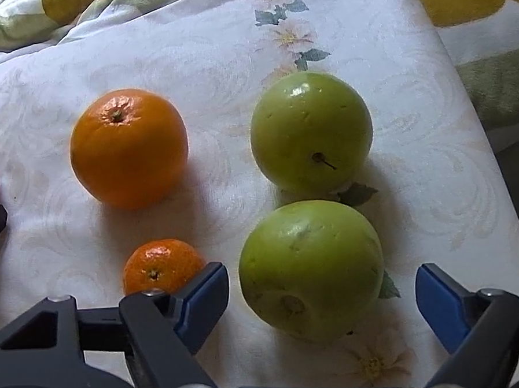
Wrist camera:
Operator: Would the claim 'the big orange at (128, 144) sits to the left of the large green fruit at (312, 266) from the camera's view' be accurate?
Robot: Yes
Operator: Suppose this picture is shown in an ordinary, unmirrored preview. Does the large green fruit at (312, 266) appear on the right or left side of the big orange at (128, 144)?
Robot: Right
